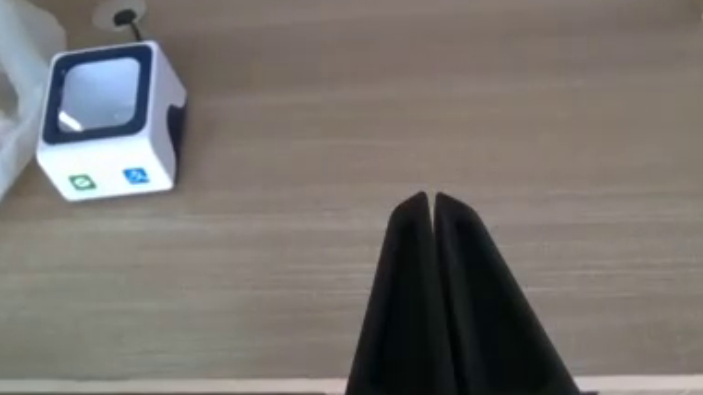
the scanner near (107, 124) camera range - 19.5 inches
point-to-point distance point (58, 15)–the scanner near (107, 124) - 10.9 inches
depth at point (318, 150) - 21.1 inches
